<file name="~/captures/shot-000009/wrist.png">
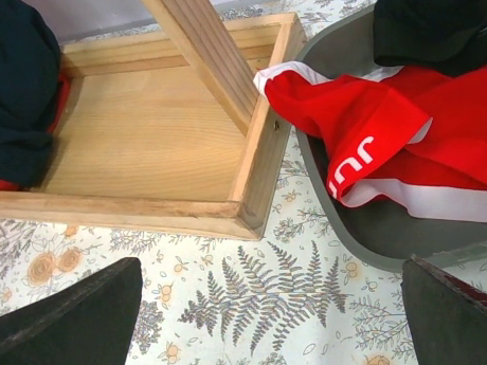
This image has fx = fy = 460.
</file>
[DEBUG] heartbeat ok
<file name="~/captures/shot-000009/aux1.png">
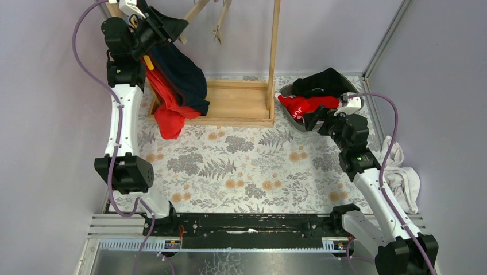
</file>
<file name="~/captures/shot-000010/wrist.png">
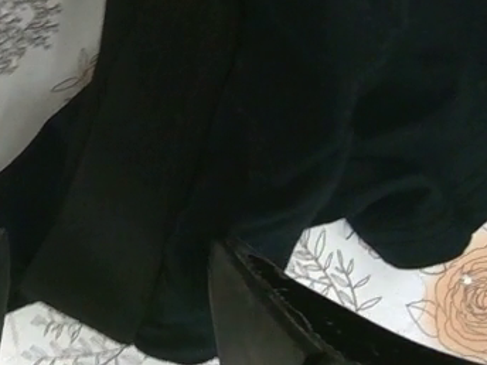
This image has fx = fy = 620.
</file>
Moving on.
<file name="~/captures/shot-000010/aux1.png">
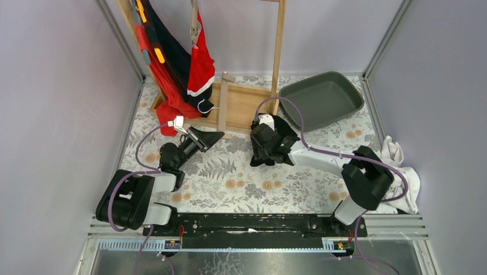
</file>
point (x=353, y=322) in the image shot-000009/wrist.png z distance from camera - 14.1 inches
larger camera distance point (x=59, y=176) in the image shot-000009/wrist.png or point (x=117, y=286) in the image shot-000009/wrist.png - point (x=59, y=176) in the image shot-000009/wrist.png
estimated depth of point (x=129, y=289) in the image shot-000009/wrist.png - 5.5 inches
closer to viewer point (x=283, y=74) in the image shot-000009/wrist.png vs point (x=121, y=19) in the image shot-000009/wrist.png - point (x=283, y=74) in the image shot-000009/wrist.png
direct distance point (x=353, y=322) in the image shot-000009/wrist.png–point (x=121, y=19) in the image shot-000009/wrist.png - 23.4 inches
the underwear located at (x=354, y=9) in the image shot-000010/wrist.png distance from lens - 7.2 inches
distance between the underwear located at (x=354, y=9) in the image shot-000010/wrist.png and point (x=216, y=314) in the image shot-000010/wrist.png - 3.9 inches
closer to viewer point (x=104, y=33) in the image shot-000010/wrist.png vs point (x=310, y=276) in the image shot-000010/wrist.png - point (x=104, y=33) in the image shot-000010/wrist.png
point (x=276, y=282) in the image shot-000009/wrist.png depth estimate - 15.8 inches
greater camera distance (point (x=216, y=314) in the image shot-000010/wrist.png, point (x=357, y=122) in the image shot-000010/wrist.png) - point (x=357, y=122) in the image shot-000010/wrist.png
